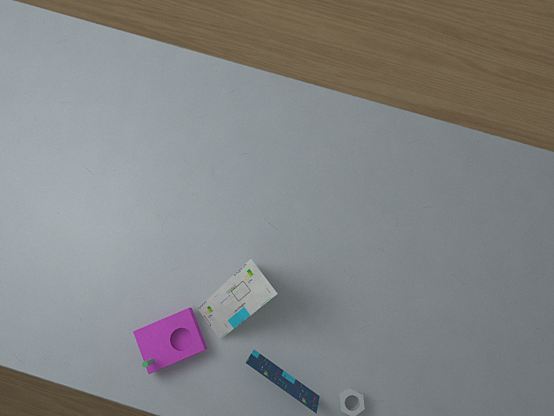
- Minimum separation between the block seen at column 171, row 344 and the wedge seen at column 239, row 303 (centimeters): 0.7
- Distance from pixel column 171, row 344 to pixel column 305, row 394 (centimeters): 19.5
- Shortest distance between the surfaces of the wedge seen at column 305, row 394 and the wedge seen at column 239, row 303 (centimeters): 4.0
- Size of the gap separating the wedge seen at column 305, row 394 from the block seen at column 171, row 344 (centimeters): 5.9
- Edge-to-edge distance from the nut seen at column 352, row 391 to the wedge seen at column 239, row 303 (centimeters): 16.1
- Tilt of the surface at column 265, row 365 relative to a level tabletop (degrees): 74
